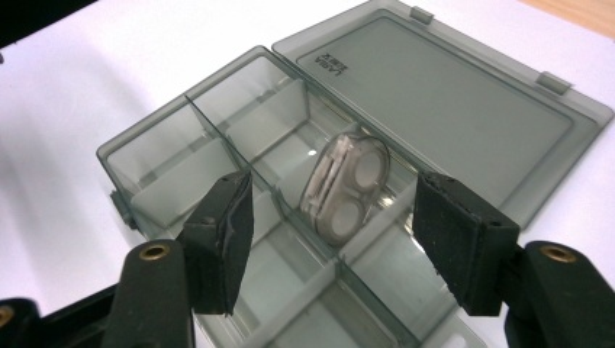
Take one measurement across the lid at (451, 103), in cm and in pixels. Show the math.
Physical size ≈ 21.5 cm
Edge pixels: (312, 27), (569, 168)
Size in the image = √((569 - 312)² + (168 - 27)²) = 293 px
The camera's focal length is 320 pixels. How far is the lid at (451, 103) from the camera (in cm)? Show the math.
Distance = focal length × physical size / size in the image = 320 × 21.5 / 293 = 23.5 cm
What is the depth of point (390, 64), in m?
0.252
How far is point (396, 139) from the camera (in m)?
0.216
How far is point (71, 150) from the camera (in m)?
0.246
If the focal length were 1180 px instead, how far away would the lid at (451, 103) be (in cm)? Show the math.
Distance = focal length × physical size / size in the image = 1180 × 21.5 / 293 = 86.6 cm
